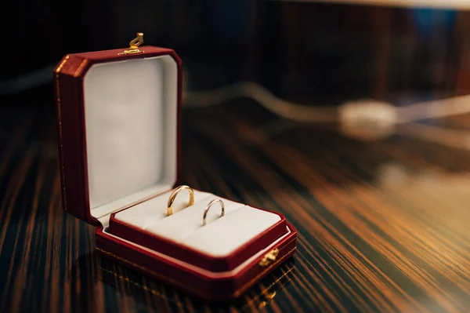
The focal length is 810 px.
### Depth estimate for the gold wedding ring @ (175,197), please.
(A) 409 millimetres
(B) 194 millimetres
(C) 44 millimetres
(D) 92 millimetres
(A)

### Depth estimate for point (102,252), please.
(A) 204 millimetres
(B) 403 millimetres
(B)

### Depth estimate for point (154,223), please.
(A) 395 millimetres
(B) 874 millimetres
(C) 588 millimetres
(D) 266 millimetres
(A)

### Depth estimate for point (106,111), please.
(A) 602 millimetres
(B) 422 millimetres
(B)

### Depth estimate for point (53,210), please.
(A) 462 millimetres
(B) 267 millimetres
(A)

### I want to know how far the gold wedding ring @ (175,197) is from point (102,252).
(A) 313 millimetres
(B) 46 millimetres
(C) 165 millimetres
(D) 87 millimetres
(B)

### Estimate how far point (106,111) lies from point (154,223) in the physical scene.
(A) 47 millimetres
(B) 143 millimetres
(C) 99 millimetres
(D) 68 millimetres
(D)

